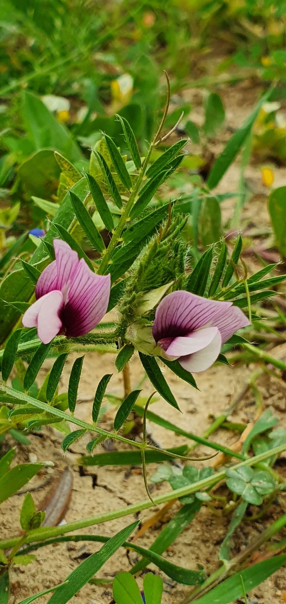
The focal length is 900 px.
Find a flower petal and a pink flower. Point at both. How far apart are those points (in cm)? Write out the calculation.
Flower petal: pixel (194, 316), depth ≈ 18.7 cm
Pink flower: pixel (67, 297), depth ≈ 18.7 cm
Difference in the image plane ≈ 2.7 cm
Depth difference = 18.7 − 18.7 = 0.0 cm
Straight-line distance = √(difference in the image plane² + depth difference²) = √(2.7² + 0.0²) = 2.7 cm
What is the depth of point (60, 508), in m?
0.260
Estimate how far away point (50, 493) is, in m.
0.266
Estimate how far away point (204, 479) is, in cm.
25.3
